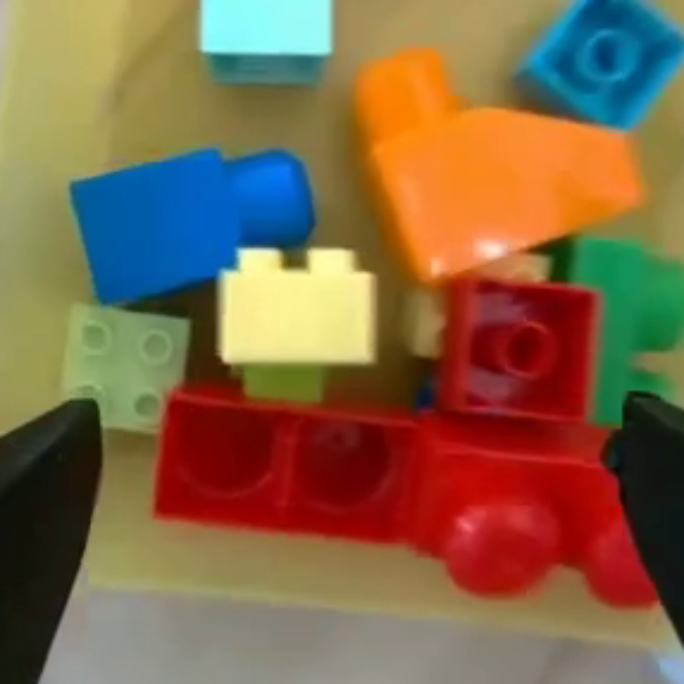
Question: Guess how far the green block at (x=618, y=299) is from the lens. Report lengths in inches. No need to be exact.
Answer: 8 inches.

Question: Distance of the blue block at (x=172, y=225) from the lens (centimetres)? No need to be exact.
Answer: 20 centimetres.

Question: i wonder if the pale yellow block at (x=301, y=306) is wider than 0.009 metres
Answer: Yes.

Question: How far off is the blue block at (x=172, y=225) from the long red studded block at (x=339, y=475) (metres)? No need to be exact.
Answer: 0.08 metres.

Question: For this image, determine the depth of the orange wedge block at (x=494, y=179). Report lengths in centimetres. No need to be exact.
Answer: 19 centimetres.

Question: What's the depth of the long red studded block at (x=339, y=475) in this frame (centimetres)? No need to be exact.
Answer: 20 centimetres.

